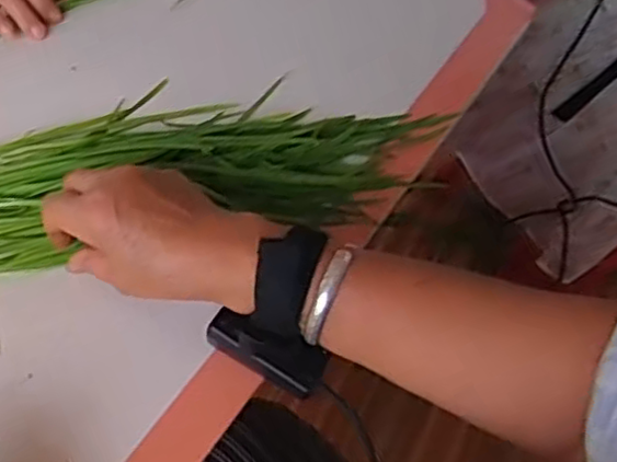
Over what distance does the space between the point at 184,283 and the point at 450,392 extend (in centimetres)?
14.7

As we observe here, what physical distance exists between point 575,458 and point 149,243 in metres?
0.229

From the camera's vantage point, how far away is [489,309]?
37.0cm

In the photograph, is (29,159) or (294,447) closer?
(29,159)

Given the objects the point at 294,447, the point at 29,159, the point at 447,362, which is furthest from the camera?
the point at 294,447

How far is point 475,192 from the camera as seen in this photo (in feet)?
4.520

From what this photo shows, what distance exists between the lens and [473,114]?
1.279 meters

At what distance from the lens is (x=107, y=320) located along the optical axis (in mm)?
440

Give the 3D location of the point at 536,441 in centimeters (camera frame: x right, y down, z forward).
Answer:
(10.2, 9.9, 36.9)

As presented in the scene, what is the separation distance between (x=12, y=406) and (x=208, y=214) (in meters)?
0.164

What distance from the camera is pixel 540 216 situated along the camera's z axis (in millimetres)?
1307

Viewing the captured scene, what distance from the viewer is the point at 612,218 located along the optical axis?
3.945 feet

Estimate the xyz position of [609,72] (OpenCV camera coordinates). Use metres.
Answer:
(0.396, -0.218, 1.086)

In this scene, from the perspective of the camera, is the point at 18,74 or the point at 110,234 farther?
the point at 18,74

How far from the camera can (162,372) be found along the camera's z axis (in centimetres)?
42.4

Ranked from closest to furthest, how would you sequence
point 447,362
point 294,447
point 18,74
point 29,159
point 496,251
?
point 447,362, point 29,159, point 18,74, point 294,447, point 496,251

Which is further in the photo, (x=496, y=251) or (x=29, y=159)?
(x=496, y=251)

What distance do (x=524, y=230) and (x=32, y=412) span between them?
1.078m

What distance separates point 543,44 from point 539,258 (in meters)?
0.393

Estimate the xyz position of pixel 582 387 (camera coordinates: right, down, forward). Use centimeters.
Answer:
(11.5, 6.9, 34.9)

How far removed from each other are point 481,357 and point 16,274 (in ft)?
0.939

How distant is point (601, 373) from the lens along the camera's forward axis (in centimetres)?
34.5

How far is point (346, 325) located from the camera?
0.388 m
